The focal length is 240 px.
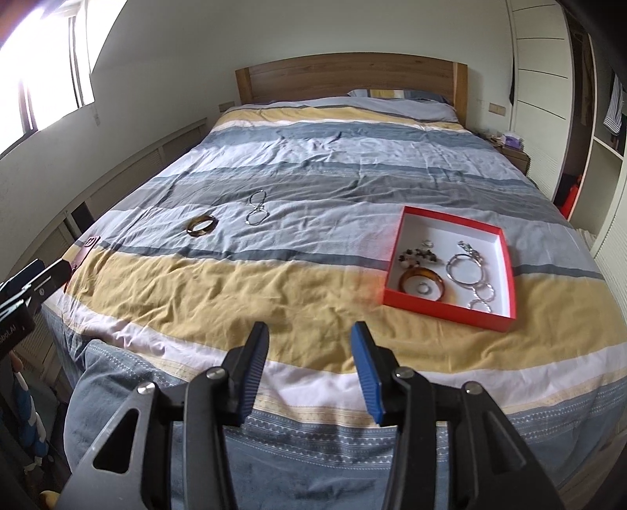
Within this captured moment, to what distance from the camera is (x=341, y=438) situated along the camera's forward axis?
0.203m

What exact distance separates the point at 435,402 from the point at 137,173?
1.924 m

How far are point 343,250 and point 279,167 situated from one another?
1.461 feet

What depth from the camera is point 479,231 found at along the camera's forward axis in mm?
378

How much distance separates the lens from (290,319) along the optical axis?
31.4 centimetres

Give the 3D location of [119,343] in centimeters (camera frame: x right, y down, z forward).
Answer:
(-33.4, 13.9, 30.5)

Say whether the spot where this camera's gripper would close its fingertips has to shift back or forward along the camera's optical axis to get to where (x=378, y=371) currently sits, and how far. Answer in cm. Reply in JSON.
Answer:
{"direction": "back", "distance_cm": 5.0}

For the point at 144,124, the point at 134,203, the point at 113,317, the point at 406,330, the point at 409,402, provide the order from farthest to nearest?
the point at 144,124
the point at 134,203
the point at 113,317
the point at 406,330
the point at 409,402

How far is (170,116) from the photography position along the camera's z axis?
1.466 meters

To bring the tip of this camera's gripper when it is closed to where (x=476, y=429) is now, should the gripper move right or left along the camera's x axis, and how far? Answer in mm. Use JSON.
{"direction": "right", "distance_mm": 46}

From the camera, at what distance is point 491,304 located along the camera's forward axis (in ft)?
0.962

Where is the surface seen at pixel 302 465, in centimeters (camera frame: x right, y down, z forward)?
(-0.8, 21.3, 18.9)

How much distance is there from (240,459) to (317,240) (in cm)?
36.9

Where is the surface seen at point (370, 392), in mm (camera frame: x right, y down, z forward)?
(21, 44, 73)

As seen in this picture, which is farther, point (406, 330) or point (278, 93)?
point (278, 93)

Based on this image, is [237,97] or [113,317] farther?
[237,97]

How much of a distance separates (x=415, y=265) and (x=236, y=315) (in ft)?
0.932

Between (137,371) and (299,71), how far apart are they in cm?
205.0

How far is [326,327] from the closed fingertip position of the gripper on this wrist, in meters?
0.182

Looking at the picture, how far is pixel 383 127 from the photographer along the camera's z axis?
41.45 inches

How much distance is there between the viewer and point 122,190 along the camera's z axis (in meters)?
1.210

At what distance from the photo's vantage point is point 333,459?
0.191m

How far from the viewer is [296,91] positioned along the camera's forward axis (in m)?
1.560

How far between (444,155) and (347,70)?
124.0 centimetres

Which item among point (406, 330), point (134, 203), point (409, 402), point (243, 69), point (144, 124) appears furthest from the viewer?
point (243, 69)

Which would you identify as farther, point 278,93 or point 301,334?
point 278,93

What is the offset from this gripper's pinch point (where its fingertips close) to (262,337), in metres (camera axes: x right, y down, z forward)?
(-0.022, -0.004, -0.027)
